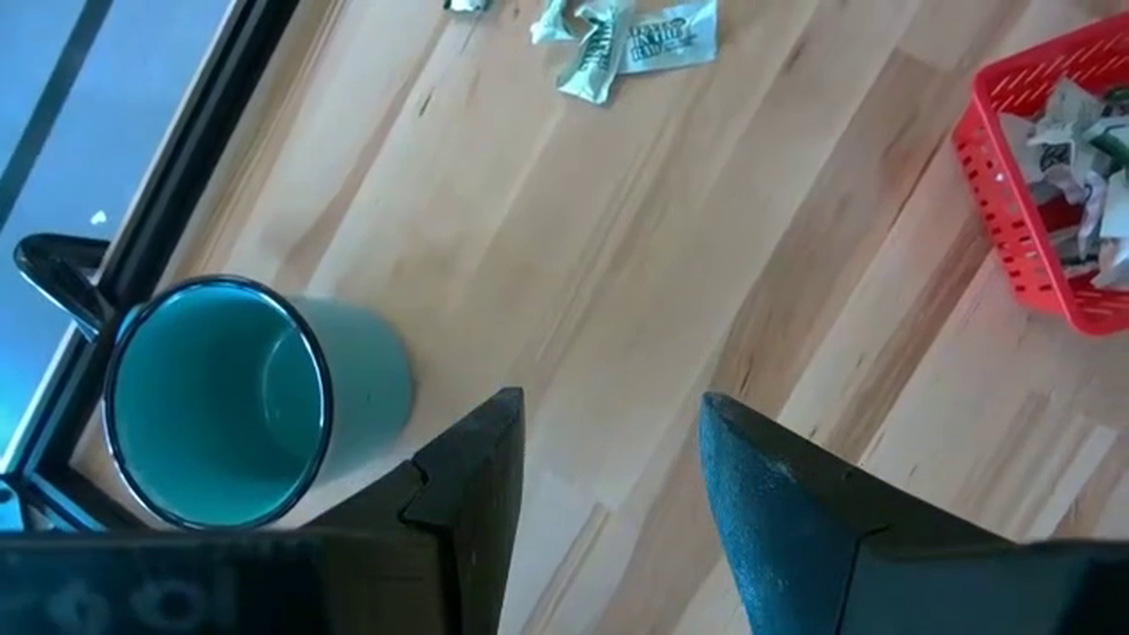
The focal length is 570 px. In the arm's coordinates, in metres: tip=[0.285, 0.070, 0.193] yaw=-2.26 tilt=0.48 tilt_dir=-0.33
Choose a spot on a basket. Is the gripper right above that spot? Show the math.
Basket: at (1084, 55)
Spot straight below the gripper: (658, 395)
Error right in the image ≈ 0.176 m
Error up in the image ≈ 0.139 m
Image right, in the arm's axes = (cos(yaw), sin(yaw)) = (cos(-2.26), sin(-2.26)) = (-0.636, -0.772)
Image up, in the arm's axes = (-sin(yaw), cos(yaw)) = (0.772, -0.636)
Move = error right · image right + error up · image up = 0.176 · (-0.636, -0.772) + 0.139 · (0.772, -0.636) = (-0.005, -0.224) m
Target = tip + move = (0.285, 0.070) + (-0.005, -0.224) = (0.280, -0.154) m
Length of the move = √((-0.005)² + (-0.224)²) = 0.224 m
Lined up (within 0.02 m)? 0.224 ≥ 0.02, so no
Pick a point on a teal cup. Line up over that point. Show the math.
Teal cup: at (256, 399)
Spot straight below the gripper: (658, 395)
Error right in the image ≈ -0.227 m
Error up in the image ≈ -0.002 m
Image right, in the arm's axes = (cos(yaw), sin(yaw)) = (cos(-2.26), sin(-2.26)) = (-0.636, -0.772)
Image up, in the arm's axes = (-sin(yaw), cos(yaw)) = (0.772, -0.636)
Move = error right · image right + error up · image up = -0.227 · (-0.636, -0.772) + (-0.002) · (0.772, -0.636) = (0.143, 0.177) m
Target = tip + move = (0.285, 0.070) + (0.143, 0.177) = (0.428, 0.247) m
Length of the move = √(0.143² + 0.177²) = 0.228 m
Lined up already (within 0.02 m)? 0.228 ≥ 0.02, so no
